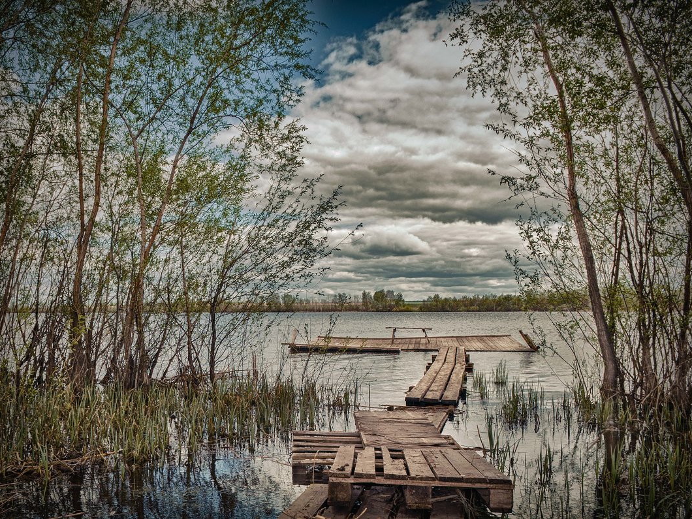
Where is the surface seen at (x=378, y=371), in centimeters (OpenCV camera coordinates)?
(117, 398, 1695)

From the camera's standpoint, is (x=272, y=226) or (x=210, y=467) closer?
(x=210, y=467)

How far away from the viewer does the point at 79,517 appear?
16.4ft

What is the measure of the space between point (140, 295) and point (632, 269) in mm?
8646

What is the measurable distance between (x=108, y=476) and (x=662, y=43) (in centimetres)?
990

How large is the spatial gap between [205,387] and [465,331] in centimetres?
3015

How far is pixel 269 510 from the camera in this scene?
5.20 meters

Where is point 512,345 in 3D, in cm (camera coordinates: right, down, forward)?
(761, 395, 2179)

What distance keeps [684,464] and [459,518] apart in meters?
3.07

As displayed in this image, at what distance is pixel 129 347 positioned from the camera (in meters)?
8.72

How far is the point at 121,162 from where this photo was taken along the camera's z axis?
28.5ft

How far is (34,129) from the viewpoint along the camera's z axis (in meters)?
6.96

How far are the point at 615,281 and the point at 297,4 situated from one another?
7.61 meters

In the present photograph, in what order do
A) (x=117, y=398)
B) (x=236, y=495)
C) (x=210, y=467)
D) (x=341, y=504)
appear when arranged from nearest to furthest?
(x=341, y=504)
(x=236, y=495)
(x=210, y=467)
(x=117, y=398)

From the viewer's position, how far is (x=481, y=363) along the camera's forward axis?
19148mm

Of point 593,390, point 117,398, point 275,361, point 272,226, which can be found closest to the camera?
point 117,398

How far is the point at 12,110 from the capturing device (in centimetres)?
681

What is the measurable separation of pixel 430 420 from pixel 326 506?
152 inches

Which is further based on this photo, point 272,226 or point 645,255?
point 272,226

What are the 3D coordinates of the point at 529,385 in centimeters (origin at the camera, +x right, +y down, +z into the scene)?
(506, 347, 1308)

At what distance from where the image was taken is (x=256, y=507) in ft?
17.4

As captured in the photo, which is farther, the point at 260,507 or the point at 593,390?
the point at 593,390

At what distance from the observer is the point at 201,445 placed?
7639 millimetres
